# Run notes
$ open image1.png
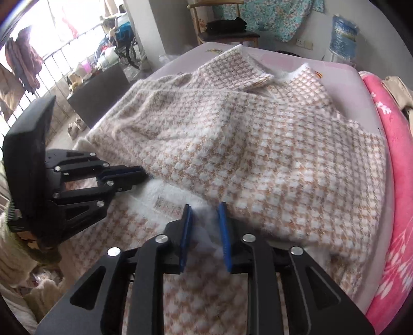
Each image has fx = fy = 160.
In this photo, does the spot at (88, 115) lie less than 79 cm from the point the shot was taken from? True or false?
False
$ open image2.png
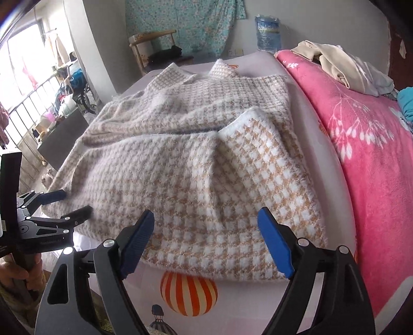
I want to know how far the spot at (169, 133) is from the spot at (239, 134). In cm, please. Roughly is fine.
10 cm
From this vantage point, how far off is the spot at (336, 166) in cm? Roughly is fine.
16 cm
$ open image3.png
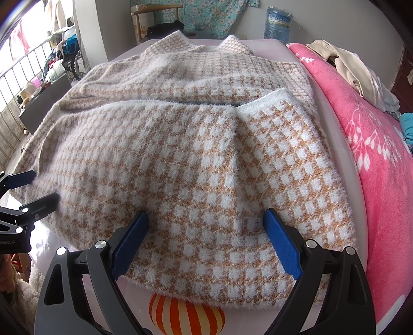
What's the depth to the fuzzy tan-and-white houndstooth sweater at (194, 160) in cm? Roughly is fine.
12 cm
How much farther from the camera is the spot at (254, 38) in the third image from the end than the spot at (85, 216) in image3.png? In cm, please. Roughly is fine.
66 cm
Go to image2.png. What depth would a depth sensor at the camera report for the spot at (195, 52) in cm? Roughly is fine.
141 cm
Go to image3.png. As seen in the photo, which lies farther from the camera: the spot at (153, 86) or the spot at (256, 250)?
The spot at (153, 86)
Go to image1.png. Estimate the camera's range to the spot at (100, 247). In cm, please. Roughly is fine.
13 cm
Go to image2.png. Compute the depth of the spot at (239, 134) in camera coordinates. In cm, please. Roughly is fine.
19 cm
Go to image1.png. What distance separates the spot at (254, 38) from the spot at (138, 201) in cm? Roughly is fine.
118 cm
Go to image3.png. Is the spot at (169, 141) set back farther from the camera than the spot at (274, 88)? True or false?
False
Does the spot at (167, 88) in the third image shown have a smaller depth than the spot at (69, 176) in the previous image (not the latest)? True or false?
True
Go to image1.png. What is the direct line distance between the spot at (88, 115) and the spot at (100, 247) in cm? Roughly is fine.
146 cm
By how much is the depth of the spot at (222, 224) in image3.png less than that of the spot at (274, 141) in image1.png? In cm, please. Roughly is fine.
5 cm
